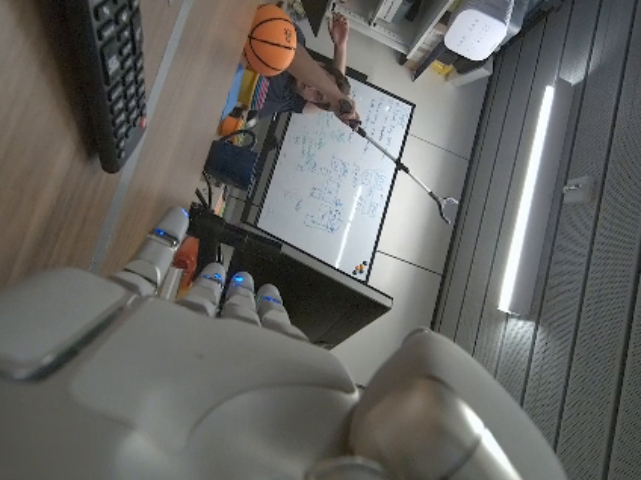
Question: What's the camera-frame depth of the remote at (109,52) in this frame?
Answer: 0.15 metres

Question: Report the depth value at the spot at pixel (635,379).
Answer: 1.27 metres

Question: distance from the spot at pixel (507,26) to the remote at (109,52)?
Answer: 2.32 metres

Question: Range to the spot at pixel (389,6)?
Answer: 2.26 metres

